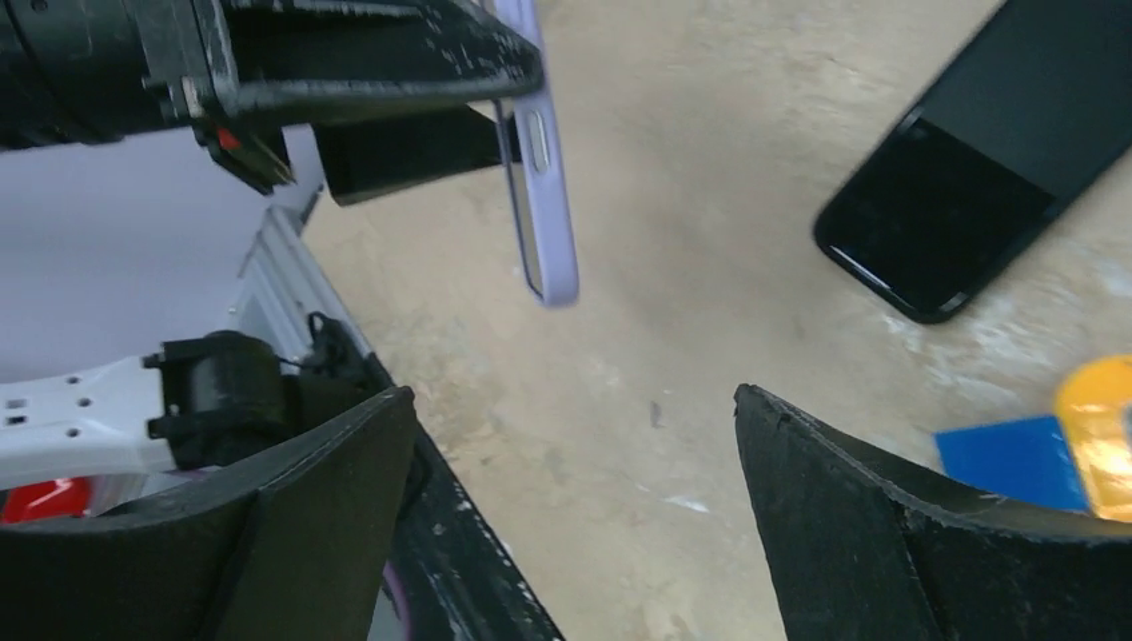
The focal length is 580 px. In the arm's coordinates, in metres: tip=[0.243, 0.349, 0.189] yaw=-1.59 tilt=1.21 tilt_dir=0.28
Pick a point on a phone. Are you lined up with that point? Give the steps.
Phone: at (1012, 132)
Spot straight below the gripper: (788, 463)
Error right in the picture ≈ 0.112 m
Error up in the picture ≈ 0.124 m
Picture right, in the arm's axes = (cos(yaw), sin(yaw)) = (cos(-1.59), sin(-1.59)) = (-0.019, -1.000)
Picture up, in the arm's axes = (-sin(yaw), cos(yaw)) = (1.000, -0.019)
Move = error right × picture right + error up × picture up = 0.112 × (-0.019, -1.000) + 0.124 × (1.000, -0.019) = (0.122, -0.114) m
New position = tip + move = (0.243, 0.349) + (0.122, -0.114) = (0.365, 0.235) m
Length of the move = √(0.122² + (-0.114)²) = 0.167 m
Lined up (within 0.02 m)? 0.167 ≥ 0.02, so no
